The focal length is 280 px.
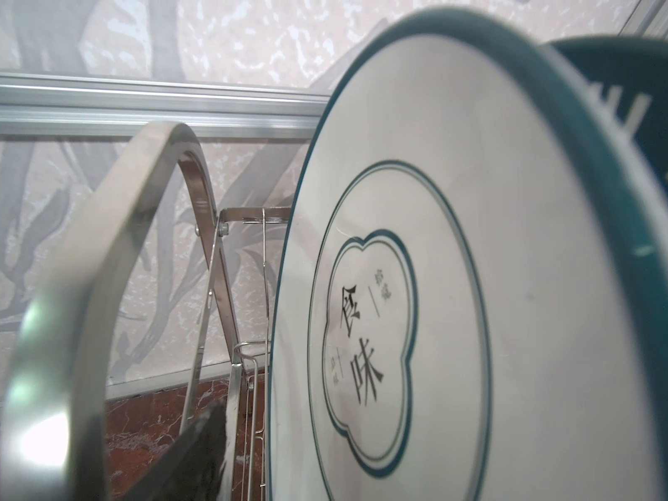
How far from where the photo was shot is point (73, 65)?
0.647 feet

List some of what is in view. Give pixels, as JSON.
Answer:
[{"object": "white cloud-emblem plate", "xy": [412, 304]}]

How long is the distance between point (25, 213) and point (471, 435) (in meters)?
0.370

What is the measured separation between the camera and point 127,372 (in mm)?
422

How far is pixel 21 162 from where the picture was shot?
0.223 meters

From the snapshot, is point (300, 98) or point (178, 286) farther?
point (178, 286)

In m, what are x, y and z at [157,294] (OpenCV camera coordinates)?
(-0.228, 0.053, 0.354)

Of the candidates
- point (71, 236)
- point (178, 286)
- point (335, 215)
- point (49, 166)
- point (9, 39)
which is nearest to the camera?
point (71, 236)

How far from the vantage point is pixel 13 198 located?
0.237 metres

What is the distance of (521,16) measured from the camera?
0.269m

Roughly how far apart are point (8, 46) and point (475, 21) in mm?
284

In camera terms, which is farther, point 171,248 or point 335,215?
point 171,248

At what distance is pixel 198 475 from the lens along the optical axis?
7.1cm

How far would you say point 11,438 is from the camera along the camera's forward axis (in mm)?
48

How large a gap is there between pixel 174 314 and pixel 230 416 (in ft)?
0.581

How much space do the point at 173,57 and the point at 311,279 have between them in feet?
0.633

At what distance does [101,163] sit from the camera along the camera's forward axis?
0.242 meters

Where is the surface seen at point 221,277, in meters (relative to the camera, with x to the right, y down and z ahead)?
(-0.091, 0.021, 0.223)
